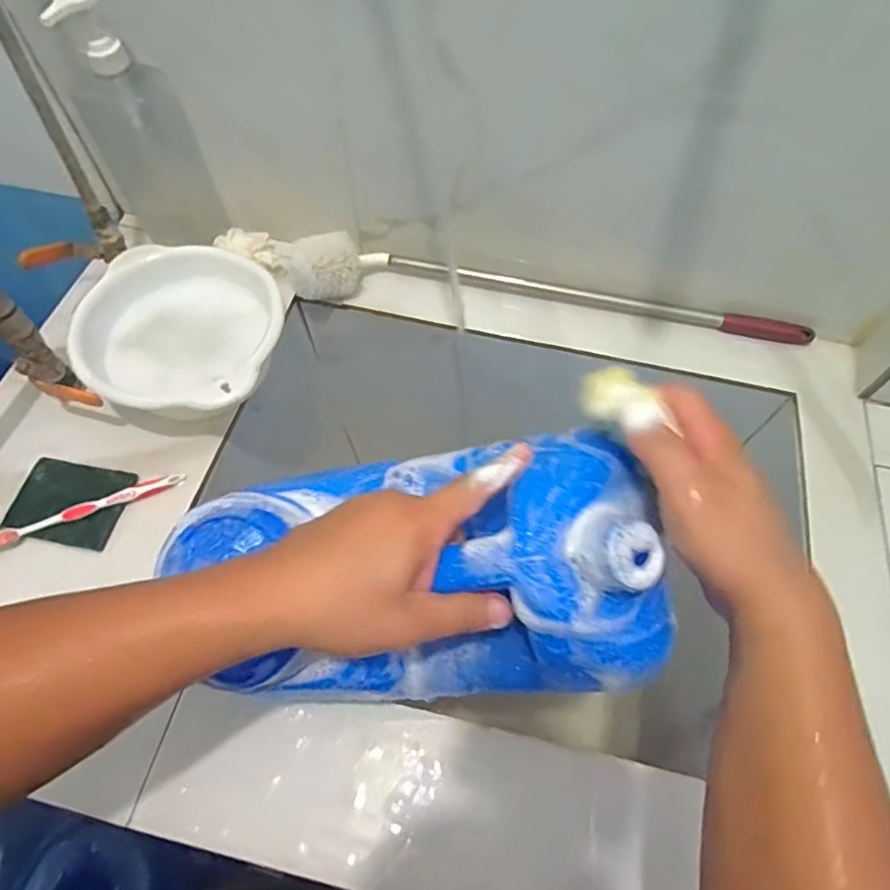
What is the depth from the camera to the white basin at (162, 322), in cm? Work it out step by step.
Edge pixels: (68, 332), (281, 332)
Physical span across the view ≈ 22.0 cm
Span in pixels = 281 - 68 = 213 px
Focal length ≈ 590 px
Depth = focal length * physical span / span in pixels = 590 * 22.0 / 213 = 60.9 cm
